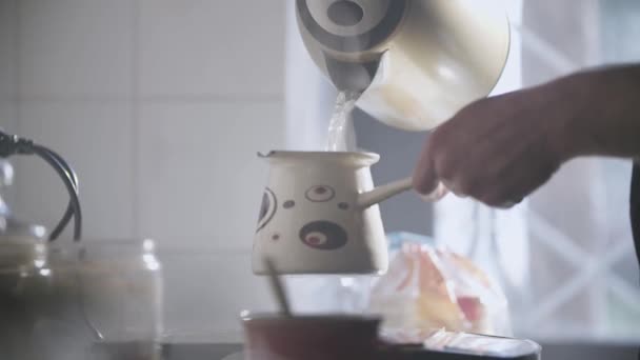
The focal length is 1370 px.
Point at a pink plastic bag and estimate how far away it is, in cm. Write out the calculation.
Pixel: (438, 295)
Endpoints: (377, 282), (507, 310)
Size in pixels = sqrt((507 - 377)**2 + (310 - 282)**2) = 133 px
True size ~ 18.0 cm
Depth = focal length * true size / size in pixels = 1370 * 18.0 / 133 = 185.4 cm
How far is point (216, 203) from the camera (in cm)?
214.9
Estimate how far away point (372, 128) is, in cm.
235.6
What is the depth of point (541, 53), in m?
2.375
